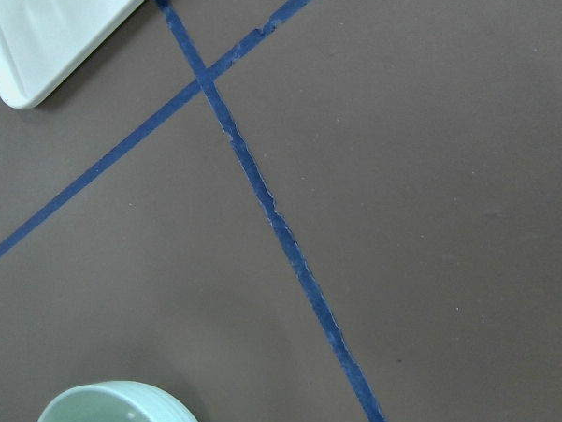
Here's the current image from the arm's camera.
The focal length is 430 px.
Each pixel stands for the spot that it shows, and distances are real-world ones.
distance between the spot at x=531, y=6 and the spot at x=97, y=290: 33 cm.
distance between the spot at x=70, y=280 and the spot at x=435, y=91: 30 cm.
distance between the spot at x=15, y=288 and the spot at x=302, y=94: 30 cm.
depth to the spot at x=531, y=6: 21 cm.
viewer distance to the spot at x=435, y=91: 23 cm.
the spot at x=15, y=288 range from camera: 37 cm.
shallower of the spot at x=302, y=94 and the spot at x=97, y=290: The spot at x=302, y=94.
